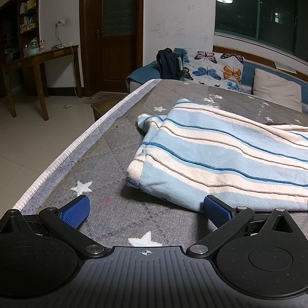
the wooden desk @ (38, 61) observed depth: 1386 millimeters.
camera-to-grey star-patterned table @ (110, 147) distance: 231 millimeters.
depth at the surface at (179, 26): 1567 millimeters.
3D distance between the folded garment @ (231, 156) and the grey star-patterned table @ (110, 147): 153 millimeters.
the folded garment @ (231, 156) z-depth: 192 millimeters.
the surface at (138, 122) camera distance: 275 millimeters.
the surface at (146, 168) distance to camera: 151 millimeters.
the surface at (95, 194)/the surface at (44, 101) farther from lens: The surface at (44, 101).
